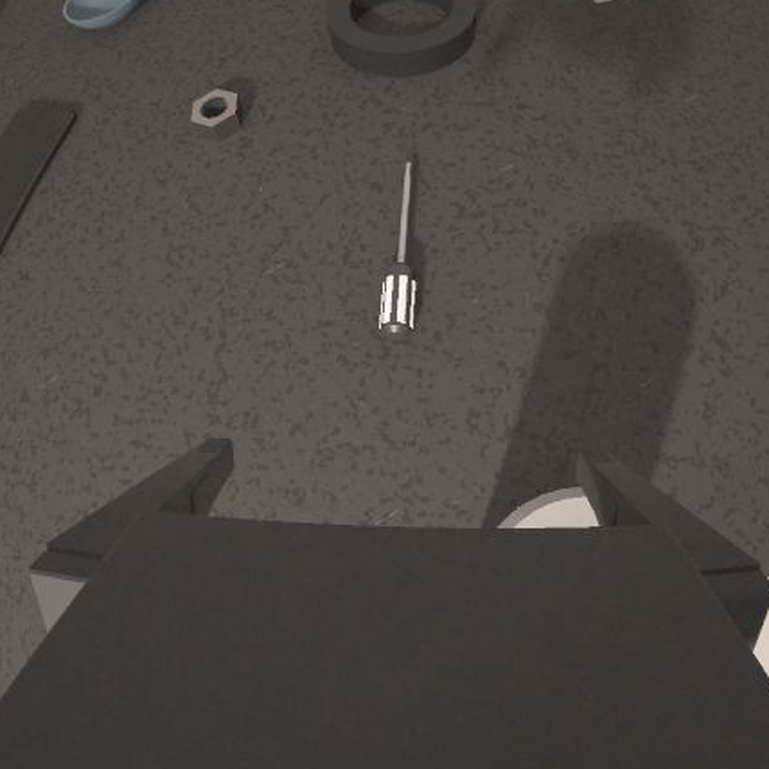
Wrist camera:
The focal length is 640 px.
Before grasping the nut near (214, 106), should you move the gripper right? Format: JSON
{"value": false}
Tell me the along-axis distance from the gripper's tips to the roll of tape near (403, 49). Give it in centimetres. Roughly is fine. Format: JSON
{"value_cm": 30}
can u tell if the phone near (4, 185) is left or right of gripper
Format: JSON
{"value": "left"}
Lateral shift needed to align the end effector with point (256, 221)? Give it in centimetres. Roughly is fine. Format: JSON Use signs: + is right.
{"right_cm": -10}
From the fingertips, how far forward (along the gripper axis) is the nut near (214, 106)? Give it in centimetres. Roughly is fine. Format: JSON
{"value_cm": 30}
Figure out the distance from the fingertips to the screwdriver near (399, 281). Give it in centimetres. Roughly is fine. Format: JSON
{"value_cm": 20}
